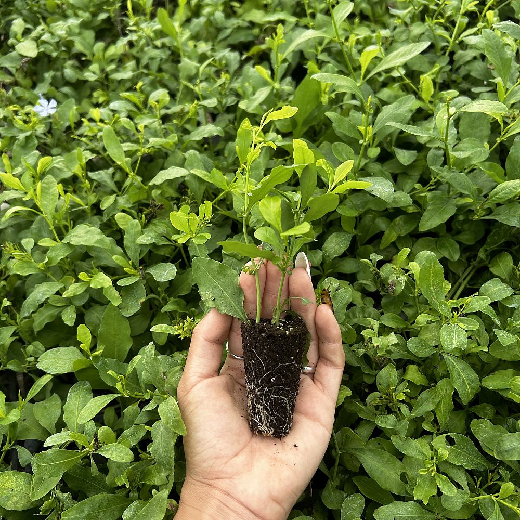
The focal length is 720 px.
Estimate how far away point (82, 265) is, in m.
0.467
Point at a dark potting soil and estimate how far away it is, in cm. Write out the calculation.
Location: (273, 372)
Endpoints: (269, 435), (280, 321)
Apparent span = √((280 - 269)² + (435 - 321)²) = 115 px
Real span ≈ 6.1 cm
Distance from the camera = focal length × real span / apparent span = 720 × 6.1 / 115 = 38.2 cm
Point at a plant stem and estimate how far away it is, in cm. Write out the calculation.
Location: (246, 238)
Endpoints: (252, 137), (257, 322)
Apparent span = √((257 - 252)² + (322 - 137)²) = 185 px
Real span ≈ 9.9 cm
Distance from the camera = focal length × real span / apparent span = 720 × 9.9 / 185 = 38.5 cm
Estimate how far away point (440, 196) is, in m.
0.438
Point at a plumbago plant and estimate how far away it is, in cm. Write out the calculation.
Location: (274, 249)
Endpoints: (258, 431), (276, 111)
Apparent span = √((276 - 258)² + (431 - 111)²) = 321 px
Real span ≈ 17.1 cm
Distance from the camera = focal length × real span / apparent span = 720 × 17.1 / 321 = 38.4 cm
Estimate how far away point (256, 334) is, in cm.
38.1
